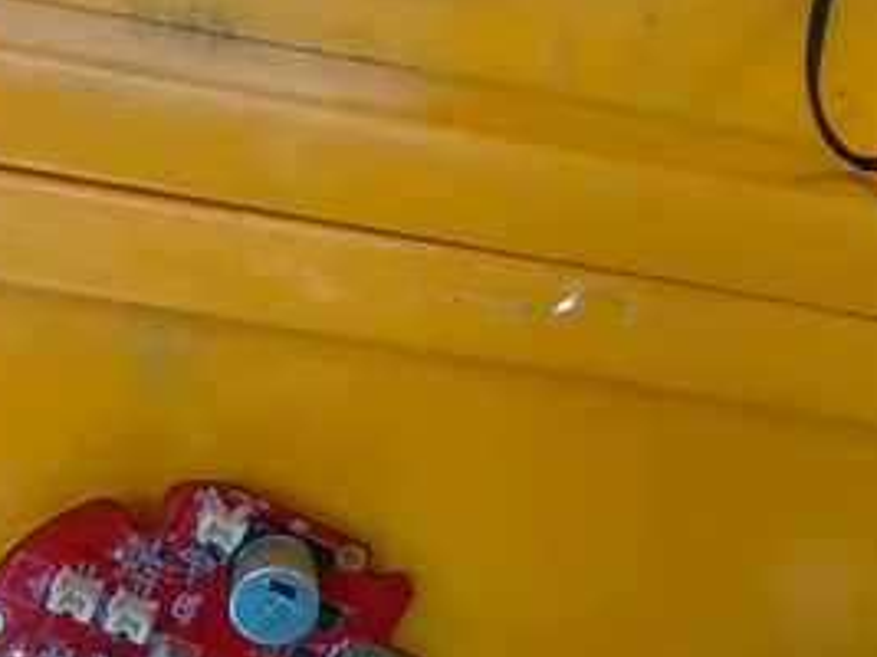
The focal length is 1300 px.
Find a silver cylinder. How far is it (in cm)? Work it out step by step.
Location: (270, 589)
Edges: (275, 537), (275, 645)
Apparent size = 645 - 537 = 108 px
Physical size ≈ 2.0 cm
Depth = focal length * physical size / apparent size = 1300 * 2.0 / 108 = 24.1 cm
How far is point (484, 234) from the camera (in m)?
0.18
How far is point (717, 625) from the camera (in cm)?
26.8
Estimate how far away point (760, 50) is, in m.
0.23
